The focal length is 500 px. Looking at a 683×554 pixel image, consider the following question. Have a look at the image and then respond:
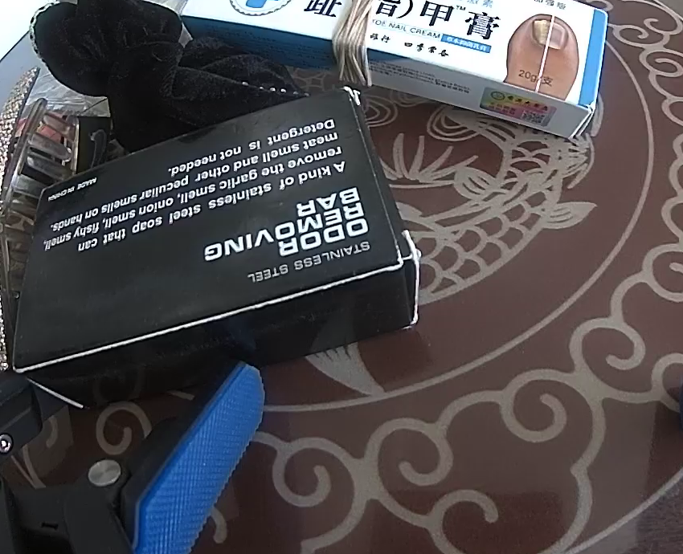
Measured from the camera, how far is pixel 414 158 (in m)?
0.154

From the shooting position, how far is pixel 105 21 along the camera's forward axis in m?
0.143

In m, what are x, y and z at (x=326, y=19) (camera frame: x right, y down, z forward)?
(-0.008, -0.079, 0.140)

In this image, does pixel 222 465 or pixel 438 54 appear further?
pixel 438 54

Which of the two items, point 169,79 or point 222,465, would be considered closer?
point 222,465

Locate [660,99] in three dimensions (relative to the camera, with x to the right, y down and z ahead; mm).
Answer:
(117, -66, 147)

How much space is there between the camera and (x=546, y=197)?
0.137m

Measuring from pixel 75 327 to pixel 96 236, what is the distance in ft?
0.081

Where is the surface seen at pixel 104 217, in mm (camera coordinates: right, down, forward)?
(-64, -14, 120)

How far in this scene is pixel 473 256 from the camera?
0.434 ft

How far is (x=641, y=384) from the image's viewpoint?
4.06 inches

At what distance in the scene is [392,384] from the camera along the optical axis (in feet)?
0.393

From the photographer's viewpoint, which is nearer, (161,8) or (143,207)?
(143,207)

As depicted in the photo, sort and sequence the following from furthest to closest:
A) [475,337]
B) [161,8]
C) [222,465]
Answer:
1. [161,8]
2. [475,337]
3. [222,465]

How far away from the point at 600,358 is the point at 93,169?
5.82 inches

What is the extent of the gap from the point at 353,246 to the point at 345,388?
4.0 cm

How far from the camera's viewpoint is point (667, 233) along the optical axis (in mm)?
121

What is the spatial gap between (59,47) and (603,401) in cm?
20.2

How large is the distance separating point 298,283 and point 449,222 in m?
0.059

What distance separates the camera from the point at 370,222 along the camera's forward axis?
0.103m

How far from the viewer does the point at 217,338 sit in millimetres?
107

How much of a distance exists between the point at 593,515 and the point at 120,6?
207 mm

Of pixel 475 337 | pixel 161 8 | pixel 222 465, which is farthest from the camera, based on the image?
pixel 161 8
